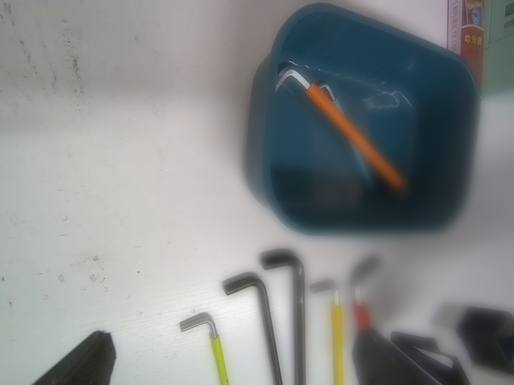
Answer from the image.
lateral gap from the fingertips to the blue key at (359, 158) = 139 mm to the right.
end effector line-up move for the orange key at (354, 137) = 124 mm to the right; 21 mm up.
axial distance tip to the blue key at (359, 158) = 211 mm.
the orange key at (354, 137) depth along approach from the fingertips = 202 mm.
